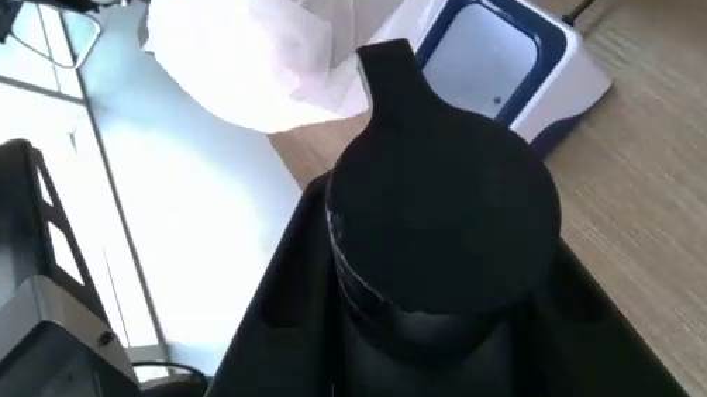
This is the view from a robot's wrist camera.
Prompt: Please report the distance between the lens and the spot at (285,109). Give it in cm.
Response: 37 cm

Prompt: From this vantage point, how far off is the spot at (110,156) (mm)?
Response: 2456 mm

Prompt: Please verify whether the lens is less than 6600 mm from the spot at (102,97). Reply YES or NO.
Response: YES

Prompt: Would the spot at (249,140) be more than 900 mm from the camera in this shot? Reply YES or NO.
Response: YES

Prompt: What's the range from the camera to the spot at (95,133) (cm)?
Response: 259 cm

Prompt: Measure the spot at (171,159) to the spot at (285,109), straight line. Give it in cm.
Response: 188 cm

